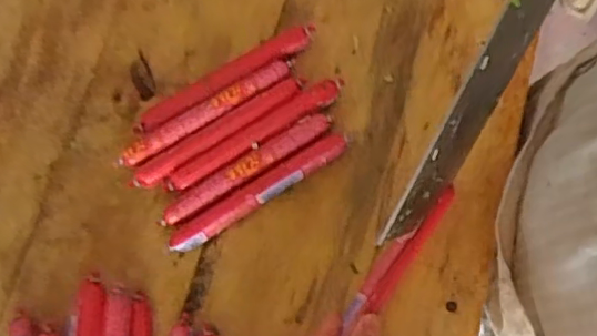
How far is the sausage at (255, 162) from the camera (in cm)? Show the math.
Edge pixels: (162, 222), (325, 117)
True size ~ 13.5 cm
Size in pixels = sqrt((325 - 162)**2 + (222 - 117)**2) = 194 px
Focal length ~ 670 px
Depth = focal length * true size / size in pixels = 670 * 13.5 / 194 = 46.6 cm
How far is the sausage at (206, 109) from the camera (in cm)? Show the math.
Edge pixels: (119, 164), (289, 63)
True size ~ 14.0 cm
Size in pixels = sqrt((289 - 119)**2 + (164 - 63)**2) = 198 px
Depth = focal length * true size / size in pixels = 670 * 14.0 / 198 = 47.4 cm
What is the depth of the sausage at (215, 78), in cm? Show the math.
Edge pixels: (138, 123), (313, 29)
True size ~ 14.4 cm
Size in pixels = sqrt((313 - 138)**2 + (123 - 29)**2) = 199 px
Depth = focal length * true size / size in pixels = 670 * 14.4 / 199 = 48.5 cm
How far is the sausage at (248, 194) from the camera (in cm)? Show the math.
Edge pixels: (169, 250), (343, 136)
True size ~ 14.3 cm
Size in pixels = sqrt((343 - 169)**2 + (250 - 136)**2) = 208 px
Depth = focal length * true size / size in pixels = 670 * 14.3 / 208 = 46.1 cm
